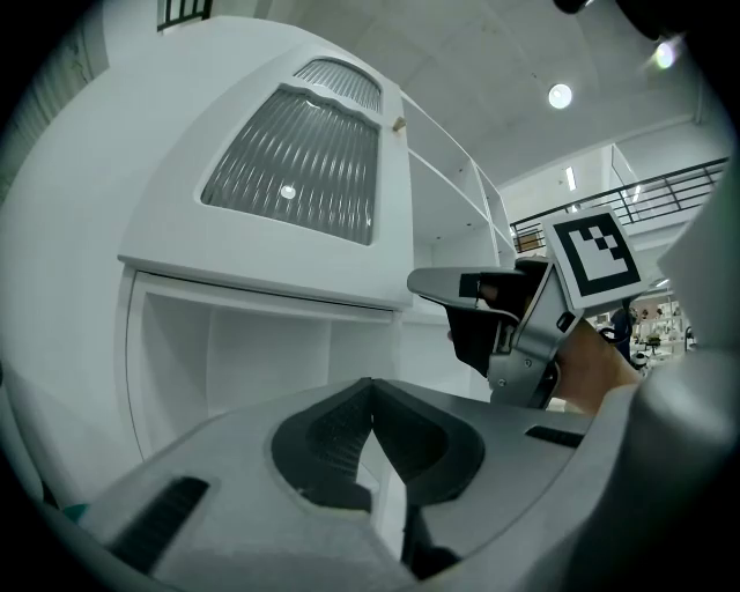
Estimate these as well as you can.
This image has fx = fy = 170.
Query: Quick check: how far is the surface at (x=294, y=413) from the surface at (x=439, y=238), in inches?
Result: 26.5
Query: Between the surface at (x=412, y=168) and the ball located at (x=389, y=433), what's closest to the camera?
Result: no ball in view
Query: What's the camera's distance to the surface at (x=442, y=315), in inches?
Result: 11.6
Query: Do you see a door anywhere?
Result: yes
